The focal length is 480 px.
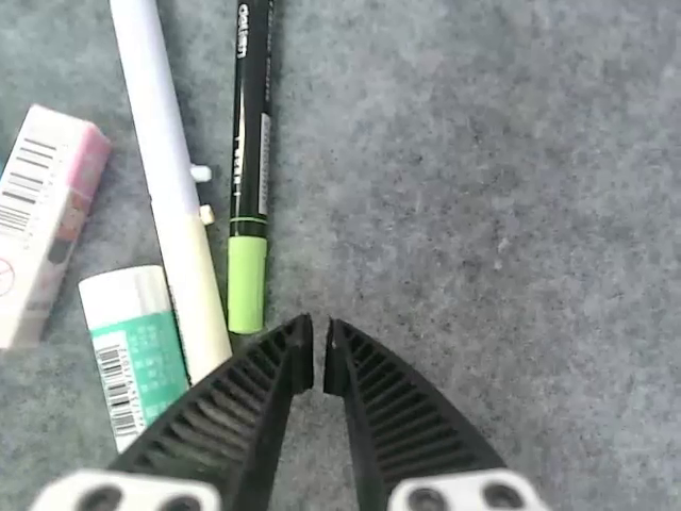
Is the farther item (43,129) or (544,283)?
(544,283)

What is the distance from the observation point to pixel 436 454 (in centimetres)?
8.5

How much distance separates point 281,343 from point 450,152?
73mm

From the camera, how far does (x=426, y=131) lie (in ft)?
0.459

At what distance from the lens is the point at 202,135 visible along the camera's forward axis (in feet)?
0.439

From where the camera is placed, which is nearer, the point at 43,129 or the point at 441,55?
the point at 43,129

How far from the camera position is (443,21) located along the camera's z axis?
143 mm

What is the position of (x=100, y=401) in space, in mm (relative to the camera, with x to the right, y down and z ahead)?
(-65, 38, 126)

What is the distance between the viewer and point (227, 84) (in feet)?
0.446

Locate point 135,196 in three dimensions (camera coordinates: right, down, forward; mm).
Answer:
(-58, -16, 131)

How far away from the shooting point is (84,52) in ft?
0.436

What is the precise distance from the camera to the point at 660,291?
0.143m

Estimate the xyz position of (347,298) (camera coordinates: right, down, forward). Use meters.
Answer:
(-0.001, 0.012, 0.134)

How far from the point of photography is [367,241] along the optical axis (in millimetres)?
136

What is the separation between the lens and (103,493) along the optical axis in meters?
0.071

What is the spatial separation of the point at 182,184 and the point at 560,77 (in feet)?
0.375

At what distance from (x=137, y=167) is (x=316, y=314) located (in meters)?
0.063

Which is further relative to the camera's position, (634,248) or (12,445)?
(634,248)

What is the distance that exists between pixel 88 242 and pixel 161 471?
0.074 meters

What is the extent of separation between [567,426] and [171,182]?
0.127 meters
